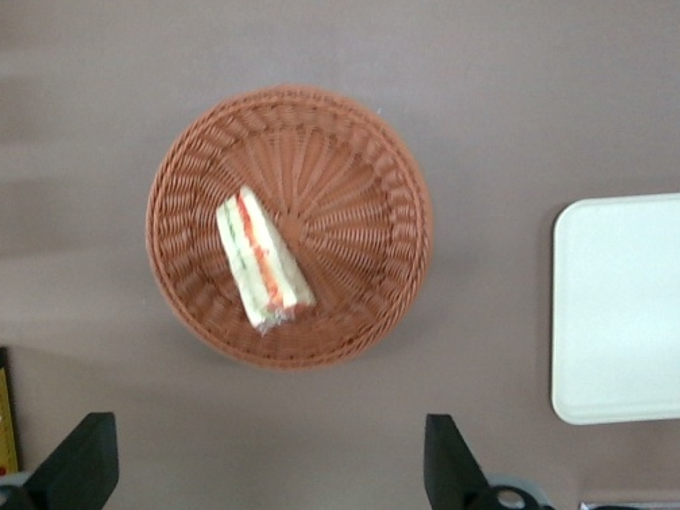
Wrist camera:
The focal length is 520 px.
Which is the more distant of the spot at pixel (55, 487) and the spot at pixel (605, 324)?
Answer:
spot at pixel (605, 324)
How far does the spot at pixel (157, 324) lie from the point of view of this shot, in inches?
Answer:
23.9
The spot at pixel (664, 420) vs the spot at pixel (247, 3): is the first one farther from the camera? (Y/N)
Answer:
Y.
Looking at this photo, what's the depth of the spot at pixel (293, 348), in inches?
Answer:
22.7
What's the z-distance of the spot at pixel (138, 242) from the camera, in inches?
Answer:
23.1
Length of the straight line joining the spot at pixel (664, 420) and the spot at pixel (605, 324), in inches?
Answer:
5.9
